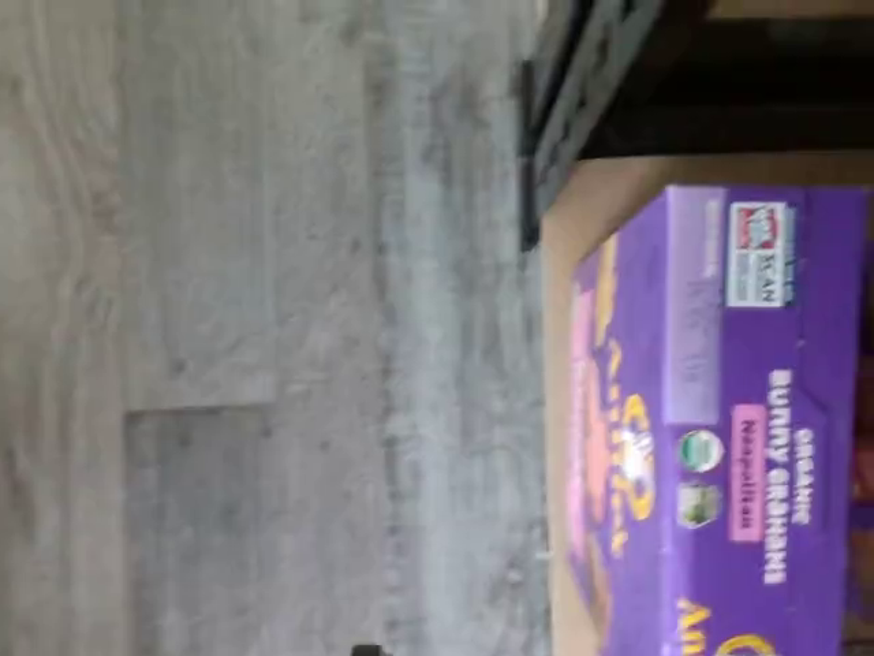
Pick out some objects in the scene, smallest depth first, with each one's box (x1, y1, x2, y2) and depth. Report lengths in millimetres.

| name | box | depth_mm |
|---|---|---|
| purple snack box | [567, 186, 867, 656] | 196 |
| black metal shelf frame | [519, 0, 874, 250] | 234 |

